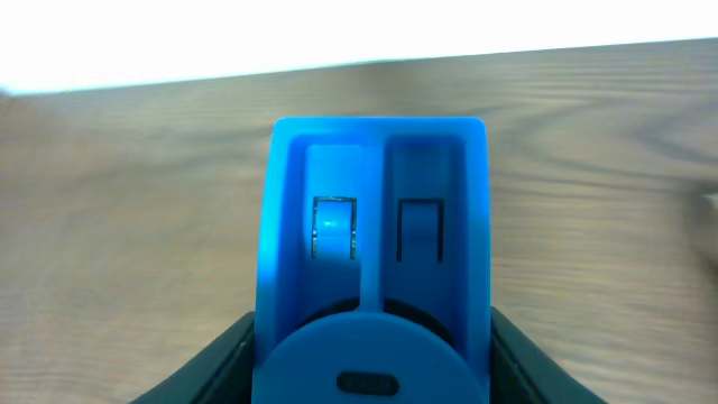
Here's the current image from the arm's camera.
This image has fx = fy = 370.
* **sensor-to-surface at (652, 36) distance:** 340 mm
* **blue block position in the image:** (376, 258)
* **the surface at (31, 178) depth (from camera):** 413 mm
